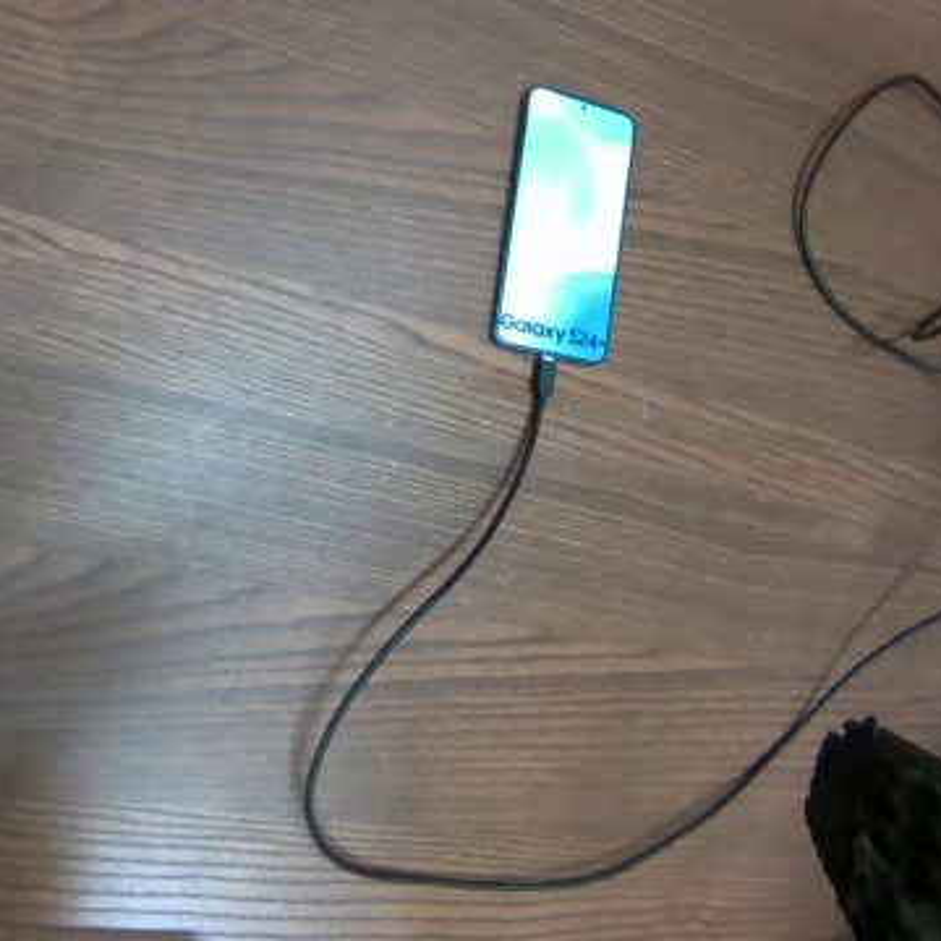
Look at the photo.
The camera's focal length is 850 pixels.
**Check whether the phone at (555, 312) sits less than 0.8 m away from the jaw tips. Answer yes or no.**
yes

